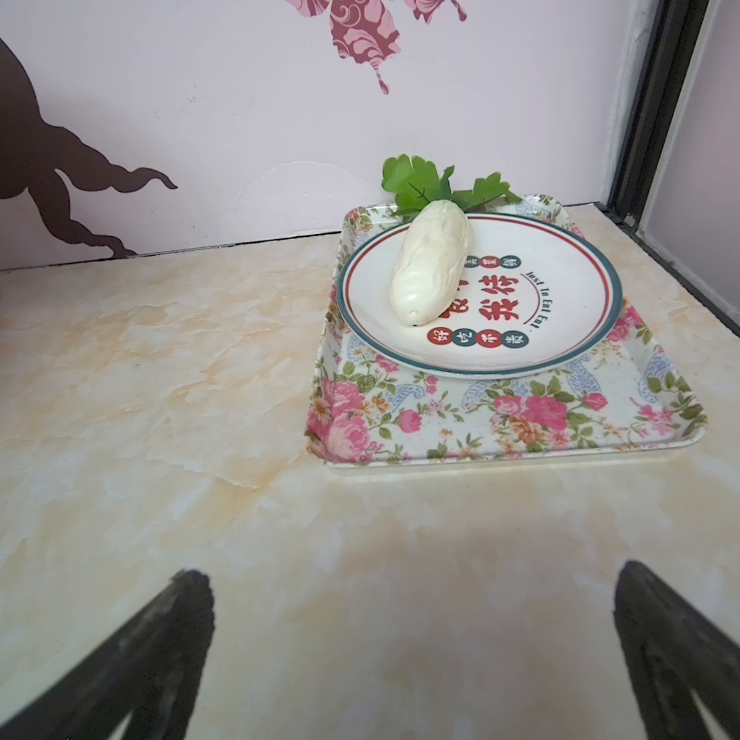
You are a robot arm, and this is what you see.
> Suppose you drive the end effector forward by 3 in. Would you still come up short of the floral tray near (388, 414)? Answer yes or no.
Yes.
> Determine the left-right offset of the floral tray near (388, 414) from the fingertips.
1.7 cm left.
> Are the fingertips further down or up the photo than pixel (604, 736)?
Up.
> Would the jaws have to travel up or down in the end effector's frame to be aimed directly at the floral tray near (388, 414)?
Down.
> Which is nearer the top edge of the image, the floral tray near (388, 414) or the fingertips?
The floral tray near (388, 414).
